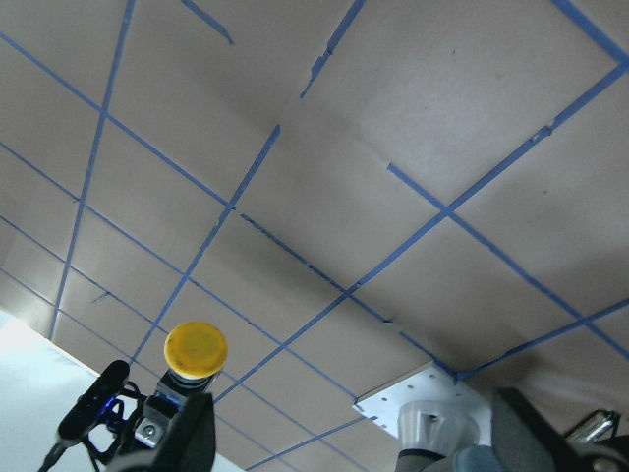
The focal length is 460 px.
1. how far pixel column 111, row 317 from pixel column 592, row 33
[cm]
110.0 centimeters.
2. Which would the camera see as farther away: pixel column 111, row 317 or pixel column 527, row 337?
Pixel column 111, row 317.
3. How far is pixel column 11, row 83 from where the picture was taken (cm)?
74.3 centimeters.
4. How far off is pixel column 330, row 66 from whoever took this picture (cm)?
53.2 centimeters.
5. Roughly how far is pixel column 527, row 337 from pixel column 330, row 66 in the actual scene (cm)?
47.8 centimeters.
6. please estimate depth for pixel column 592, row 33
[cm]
42.1 centimeters.
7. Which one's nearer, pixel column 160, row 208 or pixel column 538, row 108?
Pixel column 538, row 108.
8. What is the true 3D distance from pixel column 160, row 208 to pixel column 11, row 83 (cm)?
31.0 centimeters.
